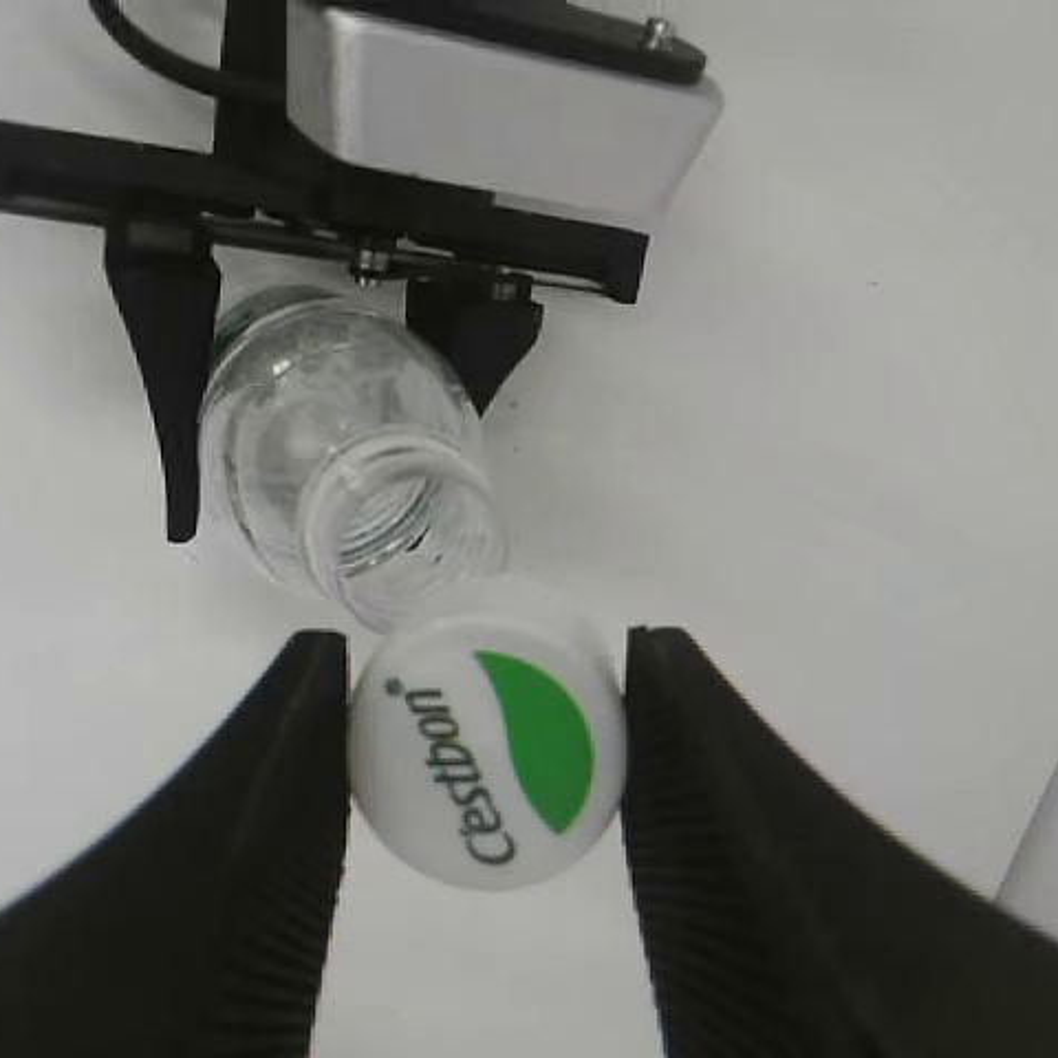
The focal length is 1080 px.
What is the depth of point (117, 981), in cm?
6.2
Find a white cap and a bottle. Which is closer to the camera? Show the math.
White cap: pixel (488, 737), depth ~ 11.0 cm
Bottle: pixel (347, 479), depth ~ 18.0 cm
Depths: 11.0 < 18.0
Closer to the camera: white cap
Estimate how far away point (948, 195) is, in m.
0.38
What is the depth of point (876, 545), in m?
0.40
